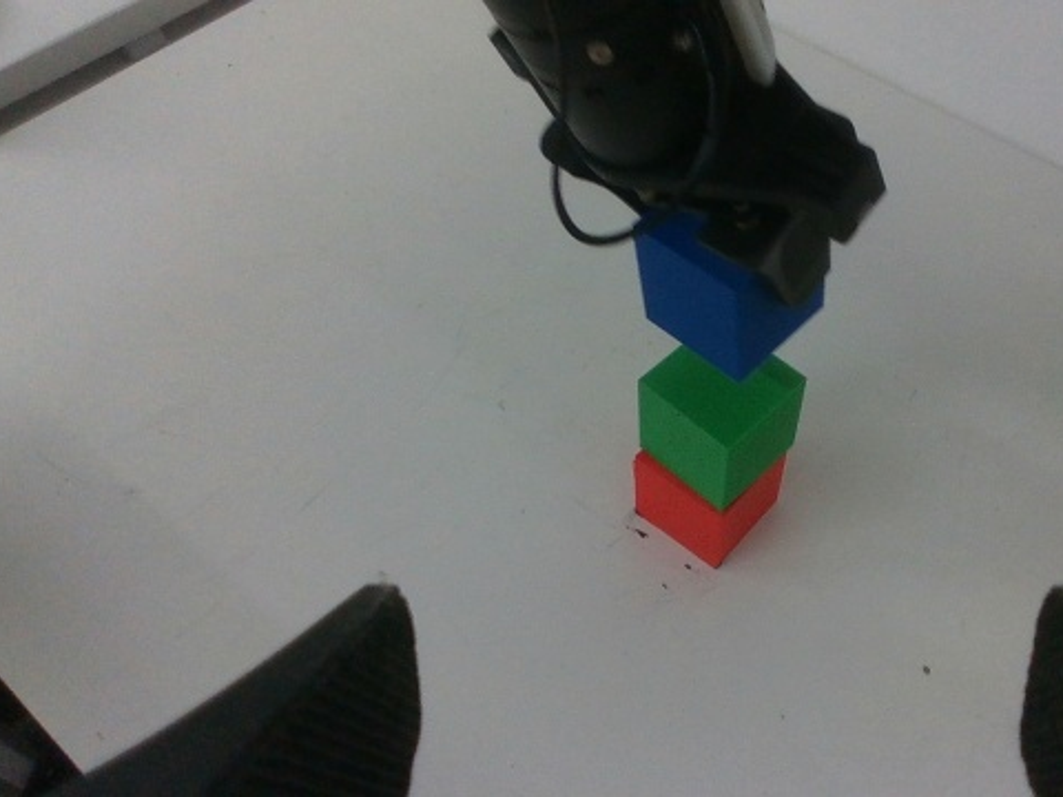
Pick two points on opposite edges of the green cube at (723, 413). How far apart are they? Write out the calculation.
Actual size: about 6.5 cm
Edges: (663, 363), (777, 458)
Size in the image = sqrt((777 - 663)^2 + (458 - 363)^2) = 148 px
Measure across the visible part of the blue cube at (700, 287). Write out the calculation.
Actual size: about 6.3 cm
Edges: (637, 251), (786, 338)
Size in the image = sqrt((786 - 637)^2 + (338 - 251)^2) = 173 px
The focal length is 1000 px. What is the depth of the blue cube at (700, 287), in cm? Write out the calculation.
Depth = focal length * actual size / size in the image = 1000 * 6.3 / 173 = 36.4 cm
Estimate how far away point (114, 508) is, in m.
0.477
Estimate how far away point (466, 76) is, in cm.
68.7
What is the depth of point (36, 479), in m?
0.484
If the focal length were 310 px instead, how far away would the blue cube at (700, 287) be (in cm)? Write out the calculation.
Depth = focal length * actual size / size in the image = 310 * 6.3 / 173 = 11.3 cm
